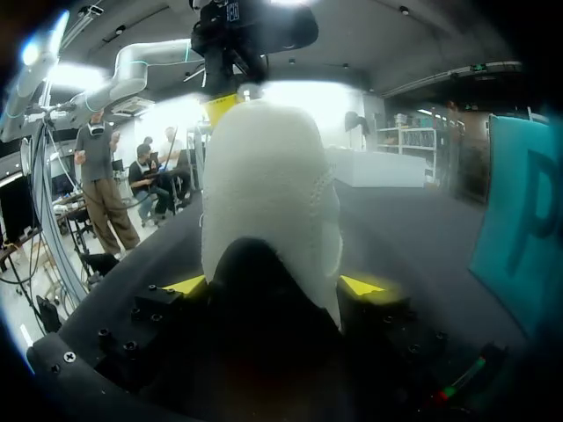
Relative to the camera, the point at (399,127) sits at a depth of 122.8 inches.
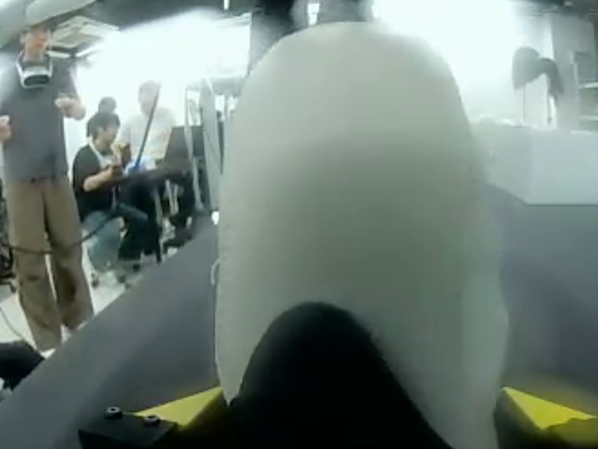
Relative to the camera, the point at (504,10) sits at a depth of 148.1 inches.
